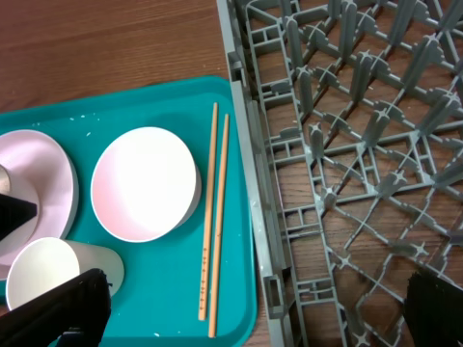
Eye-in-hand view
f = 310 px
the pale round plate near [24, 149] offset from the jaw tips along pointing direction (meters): 0.310
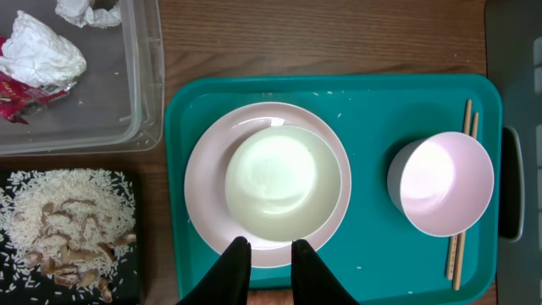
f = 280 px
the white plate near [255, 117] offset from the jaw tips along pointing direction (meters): 0.212
